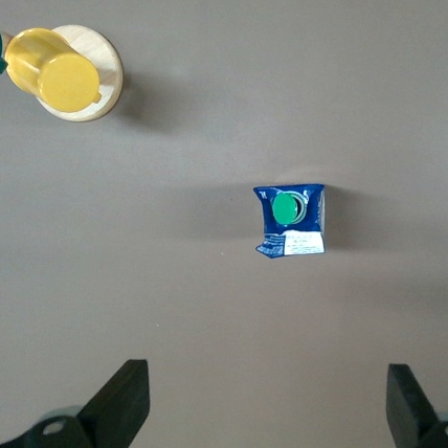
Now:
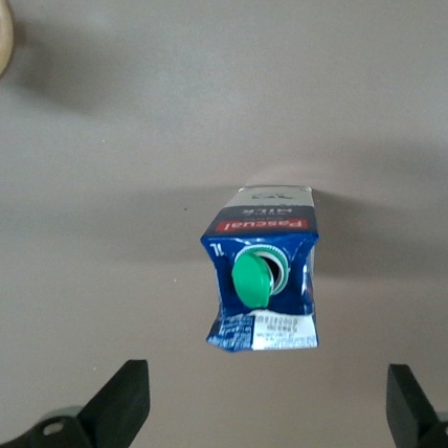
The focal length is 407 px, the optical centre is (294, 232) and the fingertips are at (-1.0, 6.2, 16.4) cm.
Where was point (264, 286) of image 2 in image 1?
[292, 210]
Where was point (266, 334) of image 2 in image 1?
[292, 245]
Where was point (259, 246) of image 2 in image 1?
[288, 192]
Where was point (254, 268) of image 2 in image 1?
[286, 202]
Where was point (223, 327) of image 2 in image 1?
[266, 239]
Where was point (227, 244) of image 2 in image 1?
[269, 191]
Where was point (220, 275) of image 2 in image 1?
[265, 209]
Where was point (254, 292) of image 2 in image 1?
[286, 214]
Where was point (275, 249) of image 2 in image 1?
[298, 194]
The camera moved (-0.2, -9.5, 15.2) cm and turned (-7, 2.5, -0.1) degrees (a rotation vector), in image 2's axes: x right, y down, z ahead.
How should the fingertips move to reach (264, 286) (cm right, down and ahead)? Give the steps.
In image 1: (292, 210)
Lens distortion: small
With the camera's turn undone = (292, 210) rotated by (7, -2.5, 0.1) degrees = (274, 159)
Shift in y = 159 − 286 = -127 px
Pixels from centre = 159 − 232 = -73 px
Depth = (focal length × move down − pixels from centre × move ahead) / shift = (407 × (-9.5) − (-73) × 15.2) / (-127) = (-3866.5 − (-1109.6)) / (-127) = -2756.9 / (-127) = 21.7 cm
Right of the camera = (x − centre x) × depth / focal length = (264 − 294) × 21.7 / 407 = -1.6 cm
Down from the camera = (y − centre y) × depth / focal length = (286 − 232) × 21.7 / 407 = 2.9 cm
Offset = (right, down, depth) − fingertips = (-1.6, 2.9, 21.7) − (-1.0, 6.2, 16.4) = (-0.6, -3.3, 5.3) cm
Between the fingers? no
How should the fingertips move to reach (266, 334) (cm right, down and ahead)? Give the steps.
In image 1: (292, 245)
Lens distortion: small
With the camera's turn undone = (292, 245) rotated by (7, -2.5, 0.1) degrees = (274, 195)
Shift in y = 195 − 334 = -139 px
Pixels from centre = 195 − 232 = -37 px
Depth = (focal length × move down − pixels from centre × move ahead) / shift = (407 × (-9.5) − (-37) × 15.2) / (-139) = (-3866.5 − (-562.4)) / (-139) = -3304.1 / (-139) = 23.8 cm
Right of the camera = (x − centre x) × depth / focal length = (266 − 294) × 23.8 / 407 = -1.6 cm
Down from the camera = (y − centre y) × depth / focal length = (334 − 232) × 23.8 / 407 = 6.0 cm
Offset = (right, down, depth) − fingertips = (-1.6, 6.0, 23.8) − (-1.0, 6.2, 16.4) = (-0.6, -0.2, 7.4) cm
Between the fingers? no
